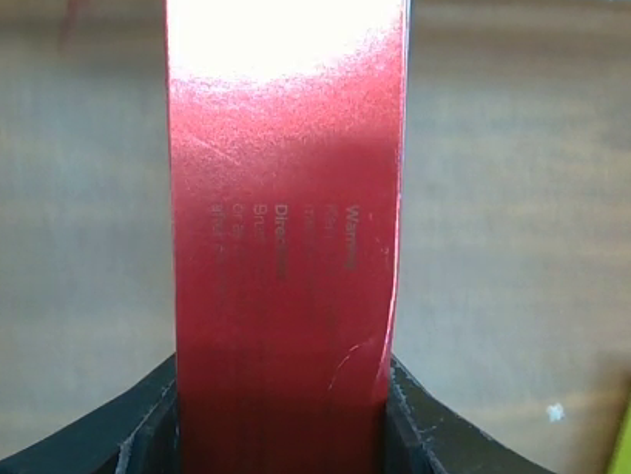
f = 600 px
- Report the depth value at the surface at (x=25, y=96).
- The camera is 0.248 m from the surface at (x=25, y=96).
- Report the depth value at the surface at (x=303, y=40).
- The camera is 0.096 m from the surface at (x=303, y=40).
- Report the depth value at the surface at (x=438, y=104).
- The camera is 0.273 m from the surface at (x=438, y=104).
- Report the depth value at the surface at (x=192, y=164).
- The camera is 0.099 m from the surface at (x=192, y=164).
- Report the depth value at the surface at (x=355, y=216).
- The camera is 0.099 m from the surface at (x=355, y=216).
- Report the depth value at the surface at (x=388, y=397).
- The camera is 0.104 m from the surface at (x=388, y=397).
